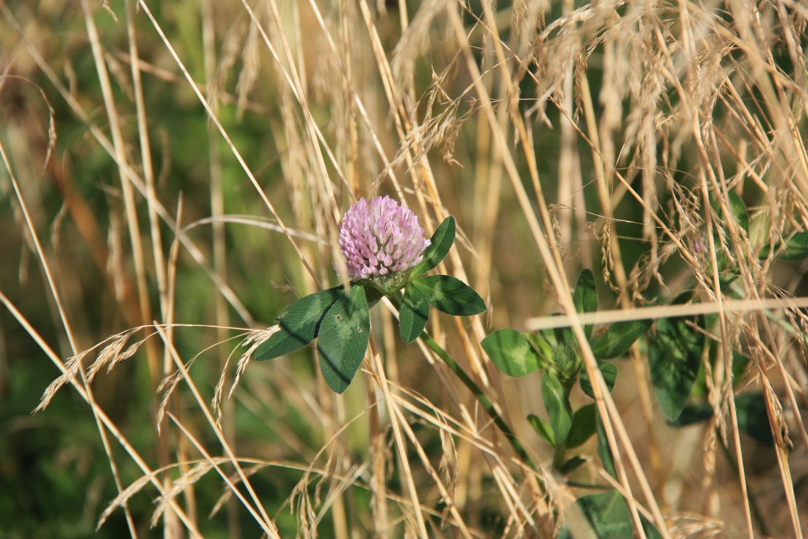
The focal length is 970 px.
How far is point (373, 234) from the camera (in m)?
0.267
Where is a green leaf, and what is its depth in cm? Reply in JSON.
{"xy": [343, 339], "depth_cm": 26.2}
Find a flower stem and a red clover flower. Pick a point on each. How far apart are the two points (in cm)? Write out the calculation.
Flower stem: at (473, 389), depth ≈ 28.3 cm
Red clover flower: at (380, 240), depth ≈ 26.4 cm
Offset across the image ≈ 5.0 cm
Depth offset = 28.3 - 26.4 = 1.9 cm
Straight-line distance = √(offset across the image² + depth offset²) = √(5.0² + 1.9²) = 5.3 cm
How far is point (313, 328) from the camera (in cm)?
26.8
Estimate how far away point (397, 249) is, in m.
0.265
